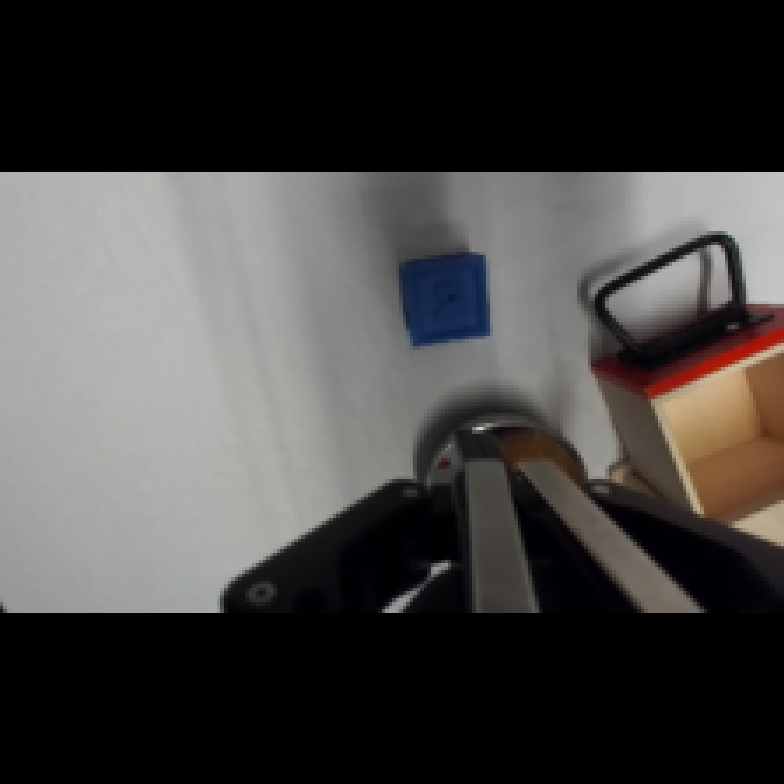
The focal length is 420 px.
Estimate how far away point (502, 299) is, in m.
0.334
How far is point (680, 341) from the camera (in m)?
0.297
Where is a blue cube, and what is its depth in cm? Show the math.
Pixel: (446, 299)
Opposite edges: (404, 304), (487, 296)
Apparent size = √((487 − 404)² + (304 − 296)²) = 83 px
Real size ≈ 5.7 cm
Distance = focal length × real size / apparent size = 420 × 5.7 / 83 = 28.8 cm
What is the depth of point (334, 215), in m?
0.313
